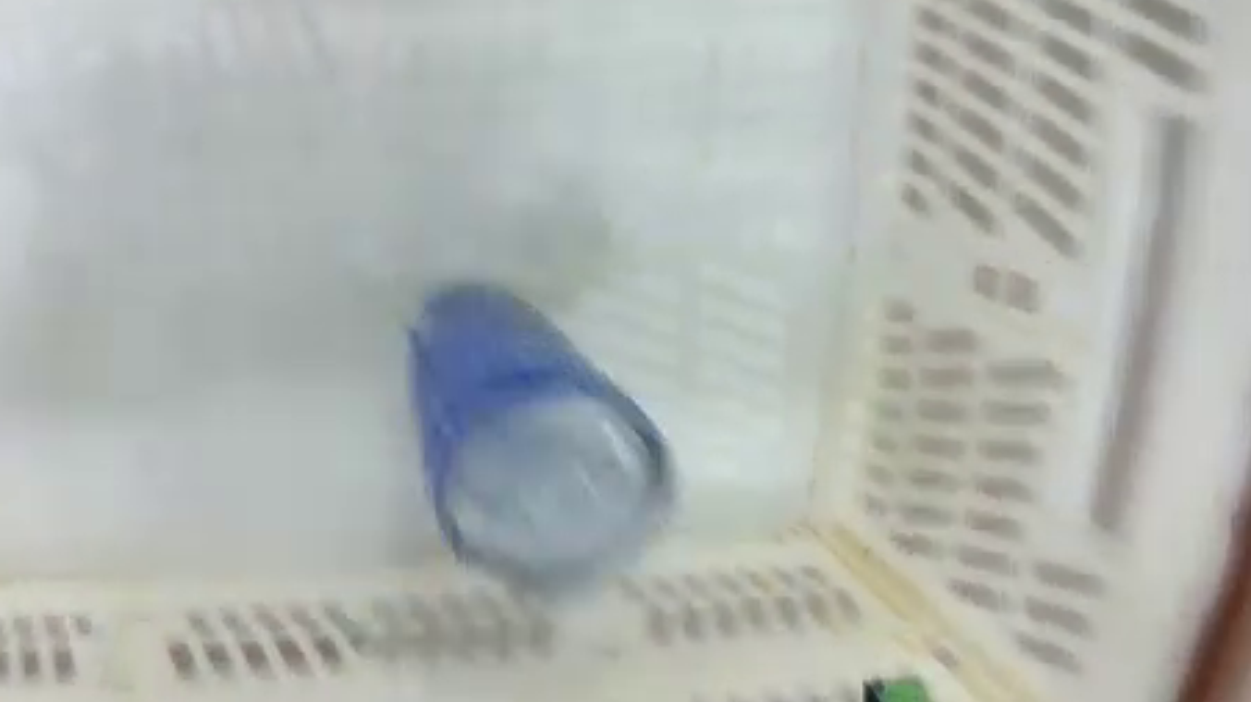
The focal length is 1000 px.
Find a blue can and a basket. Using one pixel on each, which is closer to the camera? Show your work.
Blue can: pixel (547, 473), depth ≈ 21.0 cm
Basket: pixel (894, 84), depth ≈ 31.0 cm
Depths: 21.0 < 31.0
Closer to the camera: blue can
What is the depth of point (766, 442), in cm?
36.4
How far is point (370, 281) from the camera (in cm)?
31.3
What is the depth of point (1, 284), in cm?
28.5
